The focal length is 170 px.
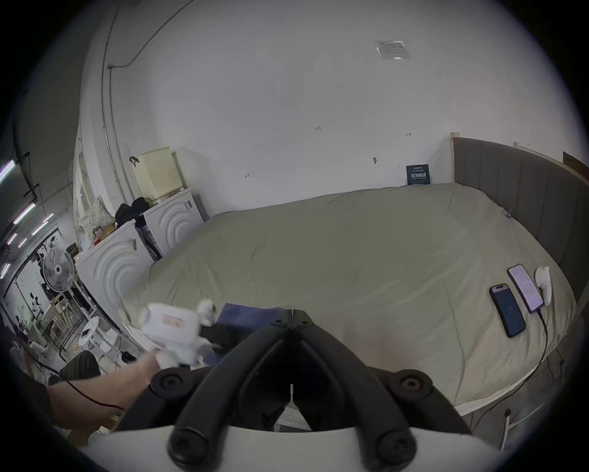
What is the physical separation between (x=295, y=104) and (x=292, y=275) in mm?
1107

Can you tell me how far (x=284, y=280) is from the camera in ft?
1.672

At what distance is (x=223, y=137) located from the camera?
1.215 metres

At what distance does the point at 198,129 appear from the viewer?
4.006ft

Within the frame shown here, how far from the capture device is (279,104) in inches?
38.94

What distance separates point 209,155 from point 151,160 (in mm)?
567

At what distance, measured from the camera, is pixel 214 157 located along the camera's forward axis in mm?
1330

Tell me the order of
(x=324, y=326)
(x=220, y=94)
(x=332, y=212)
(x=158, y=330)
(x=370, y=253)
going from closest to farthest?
(x=158, y=330) < (x=324, y=326) < (x=370, y=253) < (x=332, y=212) < (x=220, y=94)

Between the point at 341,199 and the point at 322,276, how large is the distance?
2.110 feet

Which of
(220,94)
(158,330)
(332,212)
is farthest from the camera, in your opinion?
(220,94)

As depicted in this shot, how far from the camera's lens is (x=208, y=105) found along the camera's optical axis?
3.564 feet

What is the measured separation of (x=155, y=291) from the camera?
635 millimetres

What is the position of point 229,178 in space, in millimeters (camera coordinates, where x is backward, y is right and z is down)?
(-1396, -561, -500)

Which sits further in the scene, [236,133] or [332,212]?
[236,133]

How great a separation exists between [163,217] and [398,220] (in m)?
1.554

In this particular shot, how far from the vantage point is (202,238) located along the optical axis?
104.4 centimetres

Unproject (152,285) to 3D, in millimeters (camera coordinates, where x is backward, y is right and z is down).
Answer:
(-686, -743, 258)

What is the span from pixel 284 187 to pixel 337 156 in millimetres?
466

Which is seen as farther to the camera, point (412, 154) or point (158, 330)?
point (412, 154)

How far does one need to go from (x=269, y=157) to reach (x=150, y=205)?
1181 millimetres

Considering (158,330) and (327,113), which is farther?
(327,113)

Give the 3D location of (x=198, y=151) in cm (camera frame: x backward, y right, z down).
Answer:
(-133.7, -88.9, -78.1)

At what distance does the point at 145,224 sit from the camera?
99.6 cm
